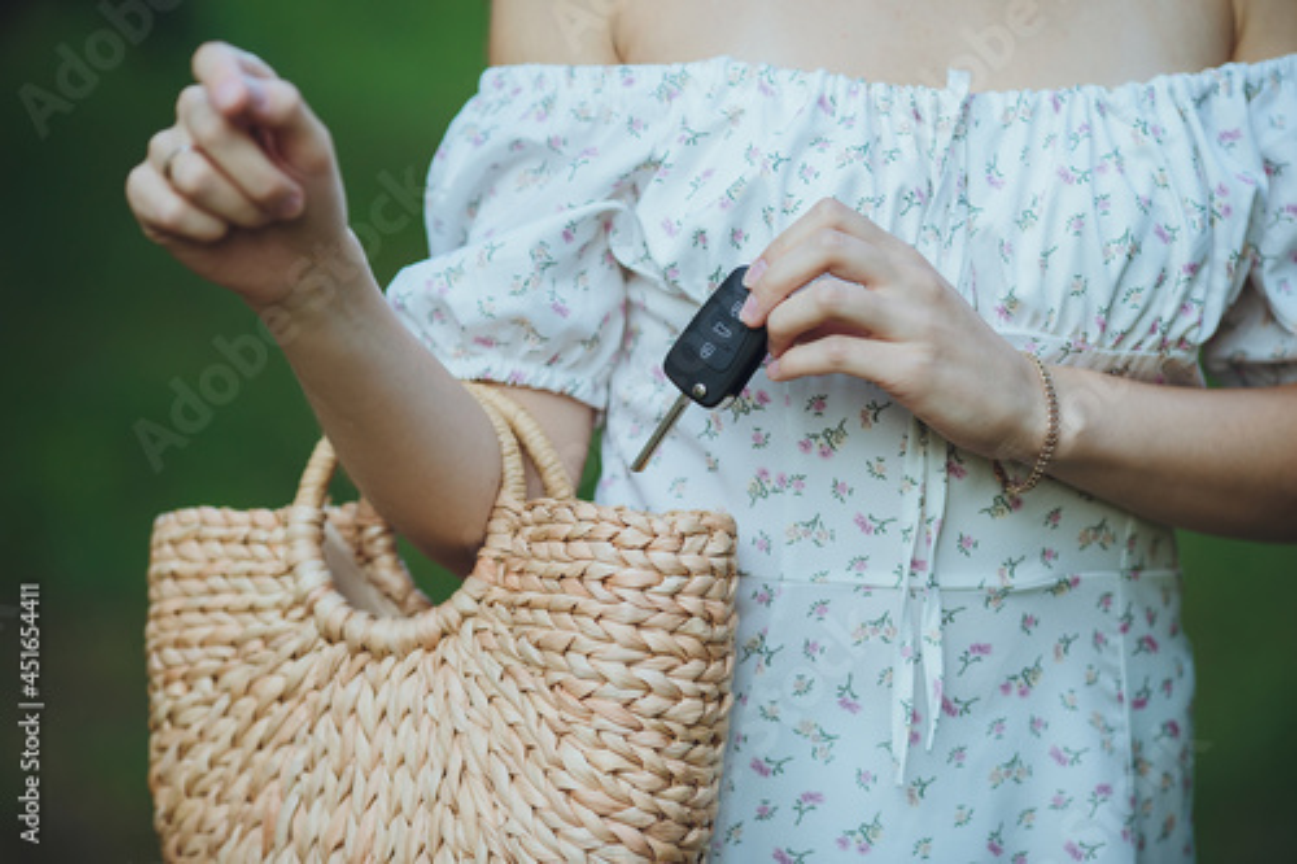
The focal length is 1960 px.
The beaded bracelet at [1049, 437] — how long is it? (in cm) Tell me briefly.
Roughly 6.9 cm at its longest.

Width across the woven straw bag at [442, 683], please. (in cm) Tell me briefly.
It measures about 29.8 cm.

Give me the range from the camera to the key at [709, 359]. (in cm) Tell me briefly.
Roughly 103.3 cm.

